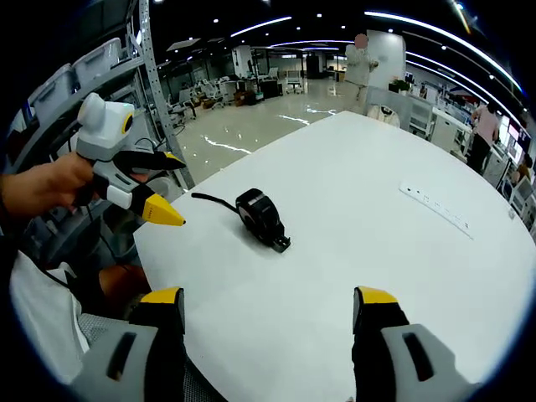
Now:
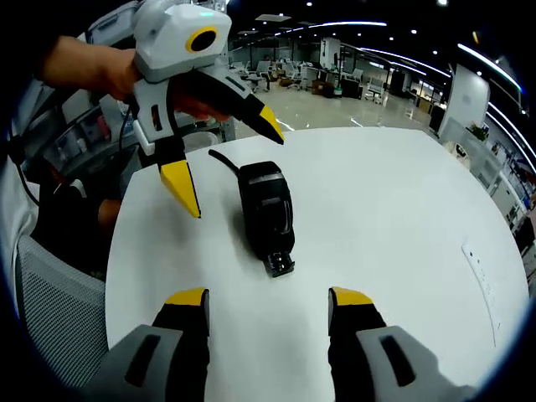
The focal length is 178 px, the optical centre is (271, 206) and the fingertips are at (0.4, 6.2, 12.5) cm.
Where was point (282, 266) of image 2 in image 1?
[284, 243]
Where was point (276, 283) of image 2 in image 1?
[285, 255]
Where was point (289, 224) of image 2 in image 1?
[278, 219]
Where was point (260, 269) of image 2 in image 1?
[272, 251]
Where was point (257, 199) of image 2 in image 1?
[259, 211]
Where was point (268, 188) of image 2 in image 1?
[261, 203]
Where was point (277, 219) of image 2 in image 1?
[272, 218]
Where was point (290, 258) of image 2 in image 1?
[285, 237]
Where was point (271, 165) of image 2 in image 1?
[255, 190]
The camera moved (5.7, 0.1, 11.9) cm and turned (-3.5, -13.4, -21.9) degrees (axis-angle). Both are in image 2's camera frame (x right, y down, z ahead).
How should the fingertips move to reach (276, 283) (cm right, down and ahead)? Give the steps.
Same point in image 1: (285, 255)
Lens distortion: small
Corrected for the turn = (285, 255) rotated by (3.5, 13.4, 21.9) degrees = (309, 255)
Parallax in x = 309 - 276 = 33 px
Pixels from centre = 309 - 271 = 38 px
Depth = (focal length × move right - pixels from centre × move ahead) / parallax = (178 × 5.7 - 38 × 11.9) / 33 = (1014.6 - 452.2) / 33 = 562.4 / 33 = 17.0 cm
Right of the camera ≈ 0.5 cm
Down from the camera ≈ 7.8 cm
Offset = (right, down, depth) - fingertips = (0.5, 7.8, 17.0) - (0.4, 6.2, 12.5) = (0.1, 1.6, 4.5) cm
Would closing now pinch that exact spot? no
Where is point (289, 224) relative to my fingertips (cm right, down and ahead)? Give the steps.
Same point in image 1: (278, 219)
Lens distortion: small
Corrected for the turn = (278, 219) rotated by (3.5, 13.4, 21.9) degrees = (316, 218)
Parallax in x = 316 - 289 = 27 px
Pixels from centre = 316 - 271 = 45 px
Depth = (focal length × move right - pixels from centre × move ahead) / parallax = (178 × 5.7 - 45 × 11.9) / 27 = (1014.6 - 535.5) / 27 = 479.1 / 27 = 17.7 cm
Right of the camera = (x - centre x) × depth / focal length = (289 - 271) × 17.7 / 178 = 1.8 cm
Down from the camera = (y - centre y) × depth / focal length = (224 - 206) × 17.7 / 178 = 1.8 cm
Offset = (right, down, depth) - fingertips = (1.8, 1.8, 17.7) - (0.4, 6.2, 12.5) = (1.4, -4.4, 5.2) cm
Would closing now pinch that exact spot? no
